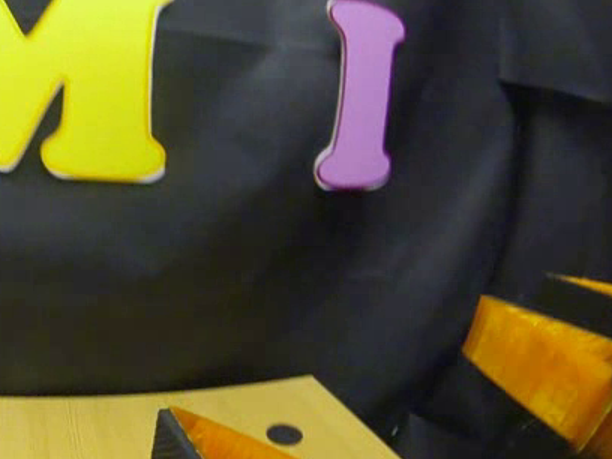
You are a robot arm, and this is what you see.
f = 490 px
Q: Any tabletop in view? Return a boolean.
A: true
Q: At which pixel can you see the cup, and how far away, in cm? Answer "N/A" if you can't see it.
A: N/A
Q: Where along the depth axis is the spot at pixel [377, 170], counting from the camera?
A: ~71.0 cm
Q: What's the distance between the spot at pixel [113, 213] and the spot at pixel [207, 195]?
A: ~11.9 cm
